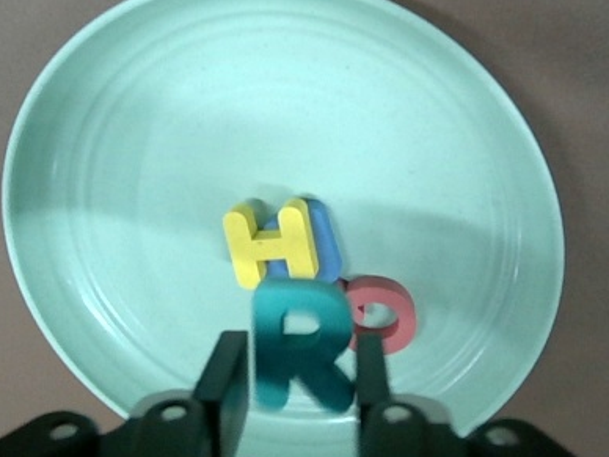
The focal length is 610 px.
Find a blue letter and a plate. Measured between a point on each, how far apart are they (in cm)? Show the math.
Blue letter: pixel (325, 230), depth: about 22.7 cm
Plate: pixel (223, 120), depth: about 22.0 cm
Gap across the image: about 5.5 cm
Depth gap = 22.7 - 22.0 = 0.7 cm
Distance = sqrt(gap across the image^2 + depth gap^2) = sqrt(5.5^2 + 0.7^2) = 5.5 cm
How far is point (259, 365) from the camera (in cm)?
17.2
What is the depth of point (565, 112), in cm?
20.8
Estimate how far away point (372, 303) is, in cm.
23.8
